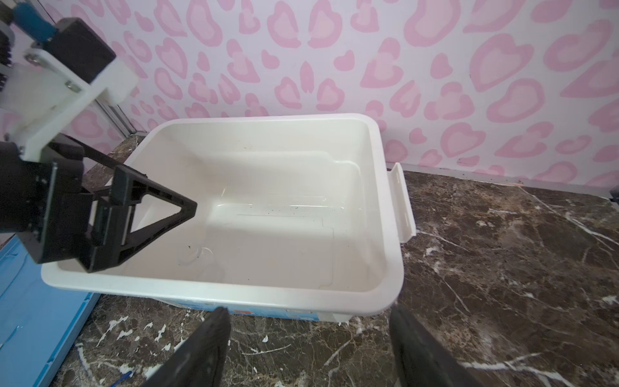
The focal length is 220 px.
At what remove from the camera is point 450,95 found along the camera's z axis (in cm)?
37.3

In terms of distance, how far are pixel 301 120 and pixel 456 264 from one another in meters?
0.311

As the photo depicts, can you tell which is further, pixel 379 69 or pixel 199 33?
pixel 199 33

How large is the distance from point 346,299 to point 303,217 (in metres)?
0.252

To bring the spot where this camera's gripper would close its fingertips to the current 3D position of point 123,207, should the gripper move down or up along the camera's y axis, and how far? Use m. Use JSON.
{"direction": "up", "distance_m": 0.042}

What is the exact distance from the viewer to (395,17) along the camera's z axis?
323 mm

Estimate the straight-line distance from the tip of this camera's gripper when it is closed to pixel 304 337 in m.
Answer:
0.240

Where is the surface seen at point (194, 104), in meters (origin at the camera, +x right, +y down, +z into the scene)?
(-0.286, -0.211, 0.547)

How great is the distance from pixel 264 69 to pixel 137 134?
19.90 inches

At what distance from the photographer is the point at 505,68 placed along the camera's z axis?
1.073ft

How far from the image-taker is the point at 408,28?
0.328 meters

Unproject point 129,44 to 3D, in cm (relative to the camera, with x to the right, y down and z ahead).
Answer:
(-39.5, -31.1, 48.0)

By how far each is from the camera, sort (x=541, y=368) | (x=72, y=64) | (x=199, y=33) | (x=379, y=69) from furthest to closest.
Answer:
(x=199, y=33), (x=379, y=69), (x=541, y=368), (x=72, y=64)

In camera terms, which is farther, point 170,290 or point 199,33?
point 199,33

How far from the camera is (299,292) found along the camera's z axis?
6.39 inches

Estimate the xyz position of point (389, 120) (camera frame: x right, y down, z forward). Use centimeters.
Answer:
(16.6, -13.8, 43.5)

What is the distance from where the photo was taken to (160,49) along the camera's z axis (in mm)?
467

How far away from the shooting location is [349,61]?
0.381m

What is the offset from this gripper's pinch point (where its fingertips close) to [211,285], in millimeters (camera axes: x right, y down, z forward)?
(-74, 17, 77)

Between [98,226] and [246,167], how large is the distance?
24.0cm

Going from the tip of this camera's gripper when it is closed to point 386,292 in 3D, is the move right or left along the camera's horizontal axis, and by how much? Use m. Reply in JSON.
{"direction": "right", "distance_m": 0.059}

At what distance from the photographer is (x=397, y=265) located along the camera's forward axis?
0.556 ft

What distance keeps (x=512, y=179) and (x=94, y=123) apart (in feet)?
3.423

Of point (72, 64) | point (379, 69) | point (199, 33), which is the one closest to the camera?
point (72, 64)

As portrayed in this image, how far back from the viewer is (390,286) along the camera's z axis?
0.527 feet

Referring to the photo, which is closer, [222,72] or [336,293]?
[336,293]

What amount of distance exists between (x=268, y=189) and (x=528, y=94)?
0.449m
